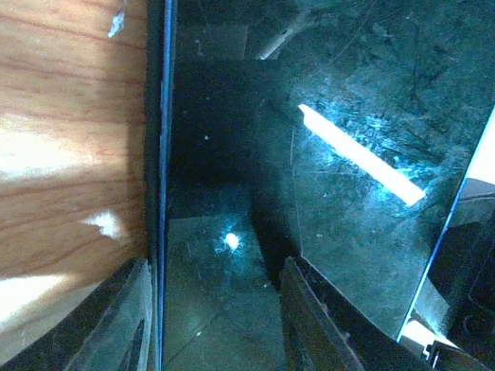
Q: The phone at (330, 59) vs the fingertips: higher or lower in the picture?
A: higher
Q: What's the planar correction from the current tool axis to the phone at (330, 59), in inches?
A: 1.1 inches right, 2.1 inches up
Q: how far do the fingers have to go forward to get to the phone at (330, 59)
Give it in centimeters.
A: 2.0 centimeters
